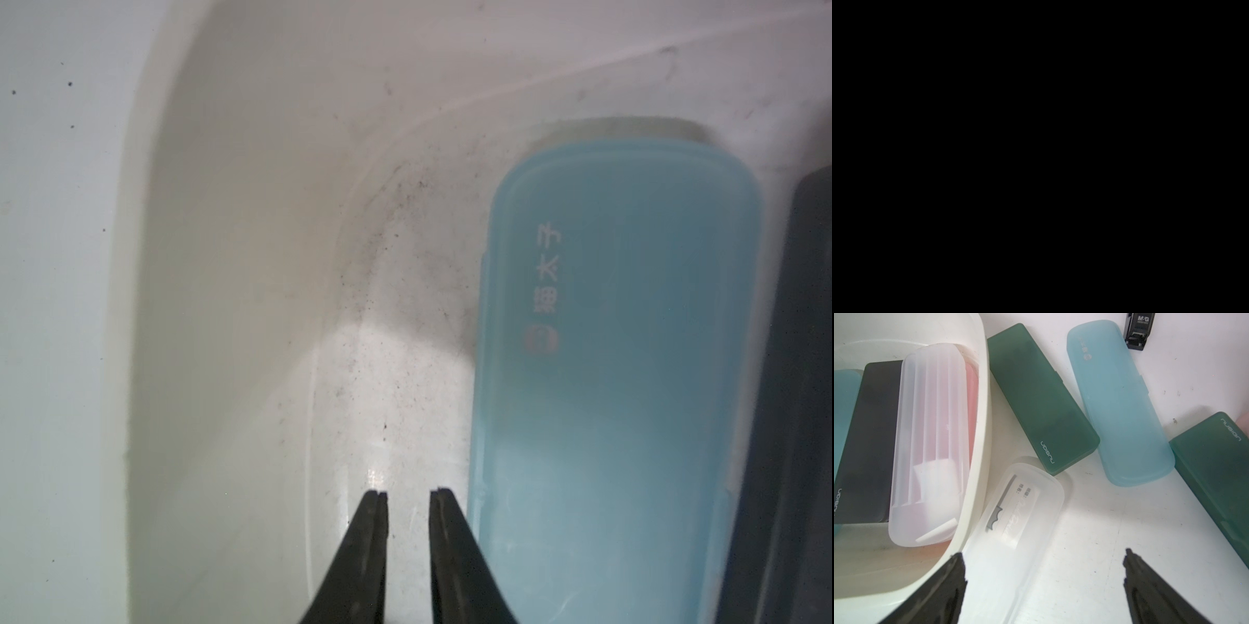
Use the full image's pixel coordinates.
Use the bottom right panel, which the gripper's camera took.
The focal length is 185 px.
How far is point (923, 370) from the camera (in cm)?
22.4
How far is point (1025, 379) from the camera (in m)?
0.232
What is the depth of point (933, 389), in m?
0.214
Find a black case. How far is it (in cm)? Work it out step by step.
Location: (862, 443)
Edge pixels: (856, 523), (870, 362)
Size in the image = √((870 - 856)² + (523 - 362)²) = 162 px
True size ≈ 19.6 cm
Depth = focal length · true size / size in the image = 185 · 19.6 / 162 = 22.4 cm
